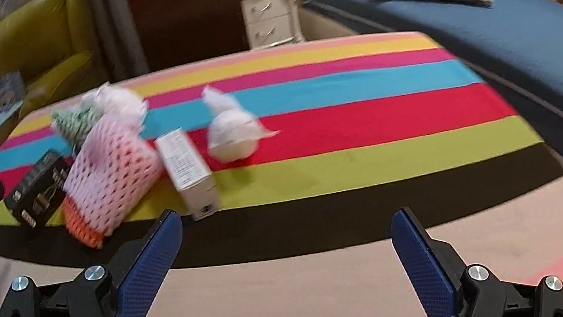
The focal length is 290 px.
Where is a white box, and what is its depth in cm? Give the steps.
Location: (191, 176)
Opposite edges: (172, 182), (207, 165)
Apparent size = √((207 − 172)² + (182 − 165)²) = 39 px
Real size ≈ 2.7 cm
Depth = focal length × real size ÷ apparent size = 290 × 2.7 ÷ 39 = 20.1 cm
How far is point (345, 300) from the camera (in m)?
0.144
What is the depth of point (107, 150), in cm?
20.7
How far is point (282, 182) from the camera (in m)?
0.224
